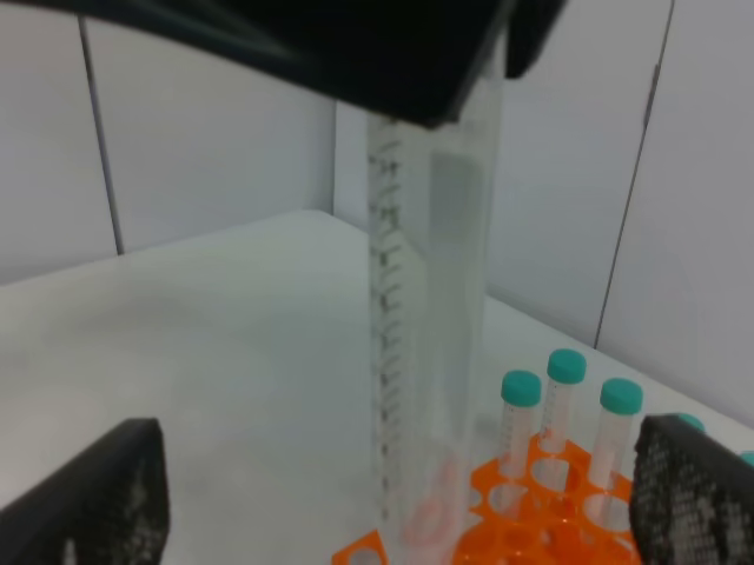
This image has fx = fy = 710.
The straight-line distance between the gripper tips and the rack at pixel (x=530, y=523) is 295 mm.
